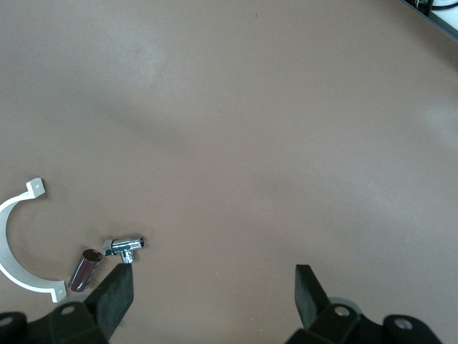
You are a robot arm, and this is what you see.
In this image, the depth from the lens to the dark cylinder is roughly 0.429 m.
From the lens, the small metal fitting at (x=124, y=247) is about 0.424 m away.
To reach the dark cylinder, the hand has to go left.
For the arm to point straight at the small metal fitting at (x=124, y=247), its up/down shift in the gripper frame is 0.071 m down.
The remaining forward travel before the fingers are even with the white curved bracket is 0.274 m.
